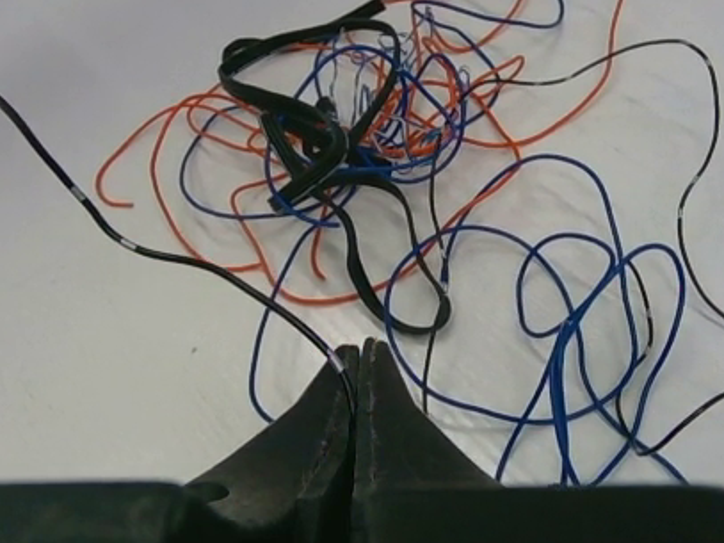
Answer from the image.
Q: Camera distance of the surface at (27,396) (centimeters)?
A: Roughly 28.3 centimeters.
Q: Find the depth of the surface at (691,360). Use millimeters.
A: Roughly 233 millimeters from the viewpoint.
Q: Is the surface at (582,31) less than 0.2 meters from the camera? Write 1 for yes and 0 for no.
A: 0
